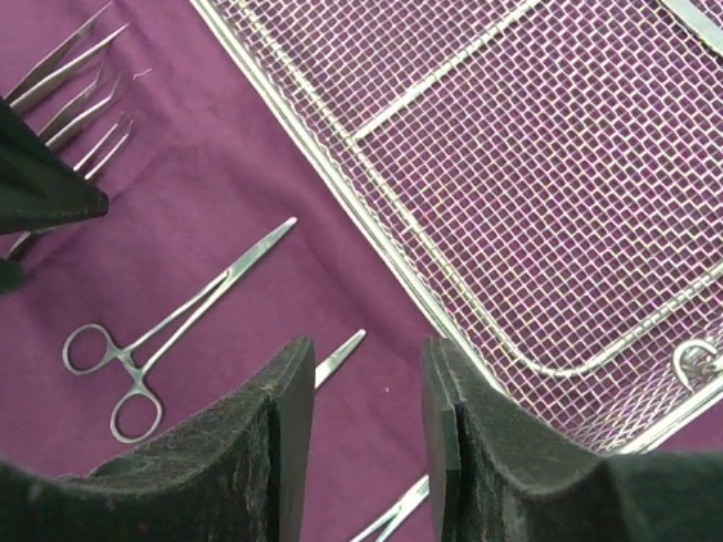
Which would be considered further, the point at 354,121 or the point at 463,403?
the point at 354,121

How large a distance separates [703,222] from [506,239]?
0.299 ft

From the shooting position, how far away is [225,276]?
306mm

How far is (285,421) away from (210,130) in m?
0.24

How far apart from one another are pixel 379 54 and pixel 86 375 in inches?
8.73

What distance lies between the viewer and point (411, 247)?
0.29 metres

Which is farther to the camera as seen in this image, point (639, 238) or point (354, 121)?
point (354, 121)

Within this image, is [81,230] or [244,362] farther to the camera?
[81,230]

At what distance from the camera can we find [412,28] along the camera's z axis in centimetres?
30.4

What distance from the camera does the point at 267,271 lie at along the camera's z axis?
0.30 meters

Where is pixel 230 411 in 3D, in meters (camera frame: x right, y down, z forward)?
(-0.021, 0.022, 0.098)

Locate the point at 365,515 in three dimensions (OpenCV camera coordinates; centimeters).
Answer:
(0.2, 11.5, 28.3)

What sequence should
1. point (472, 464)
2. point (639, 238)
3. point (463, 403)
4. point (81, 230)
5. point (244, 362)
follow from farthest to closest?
point (81, 230) > point (244, 362) > point (639, 238) > point (463, 403) > point (472, 464)

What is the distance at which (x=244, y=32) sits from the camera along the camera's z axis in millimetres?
316

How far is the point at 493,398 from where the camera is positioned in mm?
100

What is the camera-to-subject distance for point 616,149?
0.28 m

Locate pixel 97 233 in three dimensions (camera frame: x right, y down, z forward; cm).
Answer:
(-13.7, -2.0, 32.1)

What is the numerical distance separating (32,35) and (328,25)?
16.7 centimetres

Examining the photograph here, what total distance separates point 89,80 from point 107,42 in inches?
0.90

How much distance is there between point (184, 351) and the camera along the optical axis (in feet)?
1.01

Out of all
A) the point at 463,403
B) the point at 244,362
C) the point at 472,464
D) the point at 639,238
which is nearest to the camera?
the point at 472,464

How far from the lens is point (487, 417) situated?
0.09 meters

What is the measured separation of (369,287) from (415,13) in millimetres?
141
